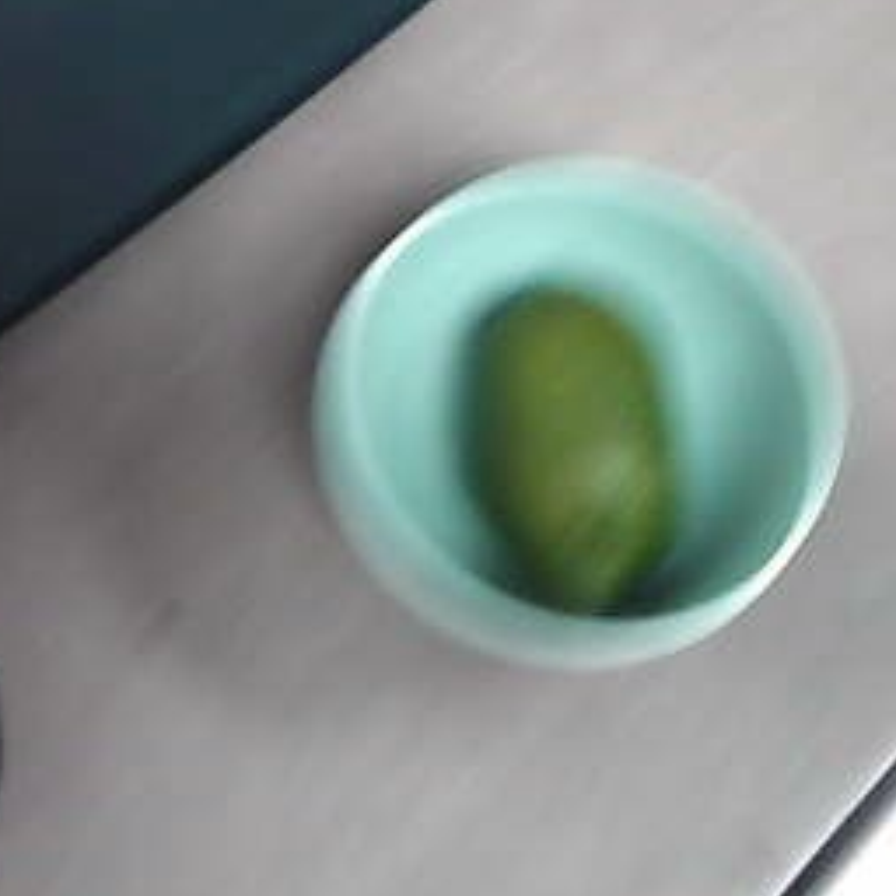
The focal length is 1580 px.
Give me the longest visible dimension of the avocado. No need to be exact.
approx. 8 cm
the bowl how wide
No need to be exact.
approx. 12 cm
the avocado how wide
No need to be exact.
approx. 5 cm
